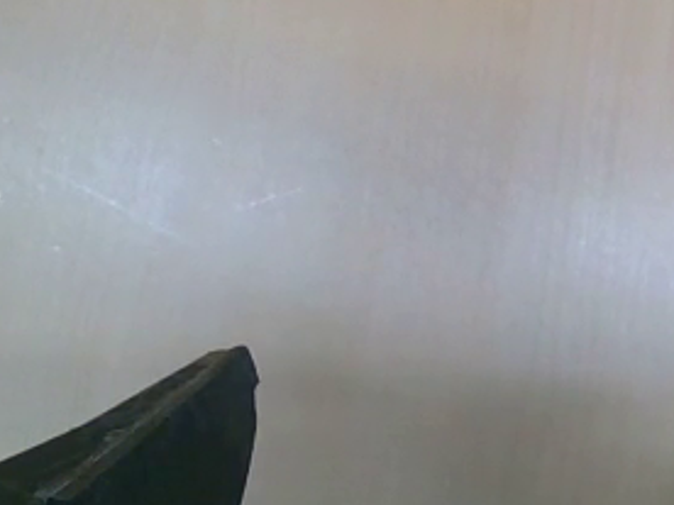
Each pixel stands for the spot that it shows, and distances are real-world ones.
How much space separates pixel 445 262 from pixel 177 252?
72mm

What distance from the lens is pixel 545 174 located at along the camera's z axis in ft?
0.895

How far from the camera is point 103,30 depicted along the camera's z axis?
265 mm

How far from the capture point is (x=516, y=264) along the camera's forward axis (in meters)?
0.271

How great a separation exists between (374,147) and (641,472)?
123 millimetres

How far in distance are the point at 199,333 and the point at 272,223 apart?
0.115ft

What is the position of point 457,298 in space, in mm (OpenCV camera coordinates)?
(35, 13, 269)

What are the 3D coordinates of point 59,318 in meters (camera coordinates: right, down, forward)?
(-0.070, 0.017, 0.261)

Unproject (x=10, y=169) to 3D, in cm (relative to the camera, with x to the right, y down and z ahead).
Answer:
(-8.2, -2.1, 26.2)

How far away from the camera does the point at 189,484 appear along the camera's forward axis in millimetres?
126

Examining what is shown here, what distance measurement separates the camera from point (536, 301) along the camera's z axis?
0.890ft

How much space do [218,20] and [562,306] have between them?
124 millimetres

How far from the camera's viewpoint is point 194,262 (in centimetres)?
26.4

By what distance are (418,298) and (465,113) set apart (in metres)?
0.055

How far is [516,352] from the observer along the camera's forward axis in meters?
0.270

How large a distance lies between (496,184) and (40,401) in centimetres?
13.4

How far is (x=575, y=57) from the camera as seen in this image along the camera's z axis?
0.902 ft

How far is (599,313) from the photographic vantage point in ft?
0.894
